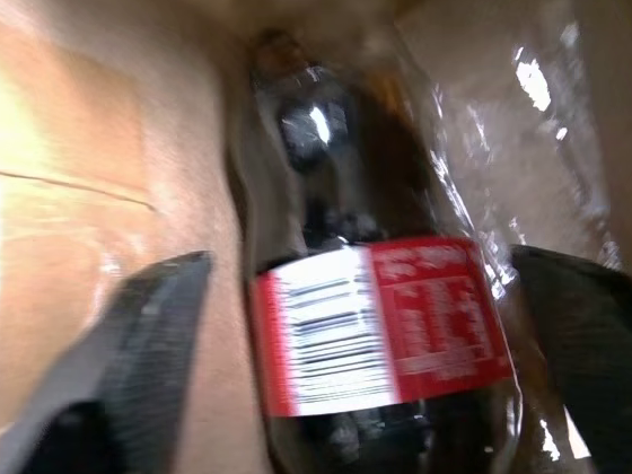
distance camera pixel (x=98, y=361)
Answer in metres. It's about 0.063 m away.
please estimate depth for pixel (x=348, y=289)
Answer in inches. Pixel (x=348, y=289) sits about 3.7 in away.
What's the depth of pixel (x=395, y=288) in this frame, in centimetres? About 9.1 cm from the camera.
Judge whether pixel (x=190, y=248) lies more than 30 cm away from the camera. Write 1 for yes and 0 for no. 0
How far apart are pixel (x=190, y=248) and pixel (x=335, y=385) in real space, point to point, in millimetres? Roughly 51 mm in a straight line.
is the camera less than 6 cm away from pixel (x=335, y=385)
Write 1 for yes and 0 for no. 0
